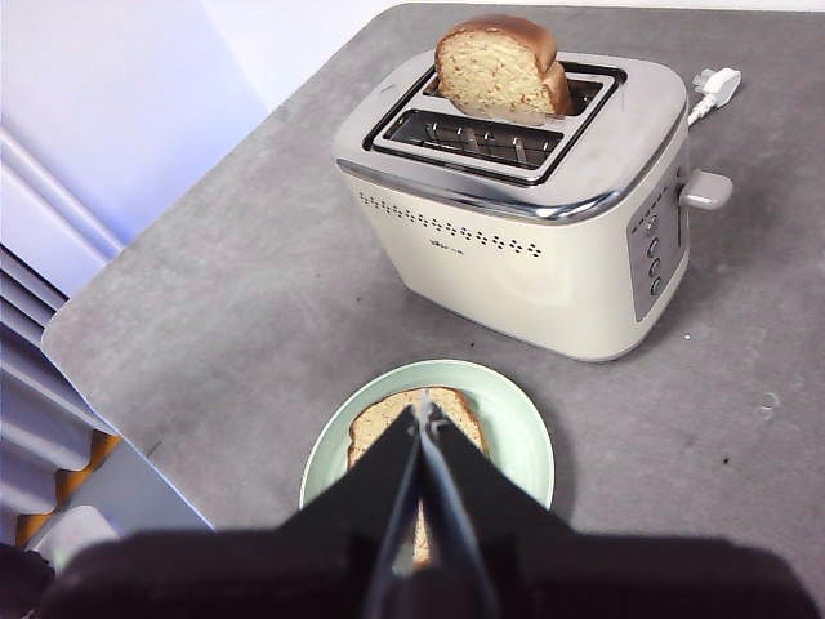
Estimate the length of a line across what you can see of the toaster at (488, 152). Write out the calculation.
Physical span: about 28.5 cm
Edges: (372, 90), (687, 257)
Span in the image = sqrt((687 - 372)^2 + (257 - 90)^2) = 357 px
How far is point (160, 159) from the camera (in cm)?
146.3
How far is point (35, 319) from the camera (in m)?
1.39
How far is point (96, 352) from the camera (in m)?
0.71
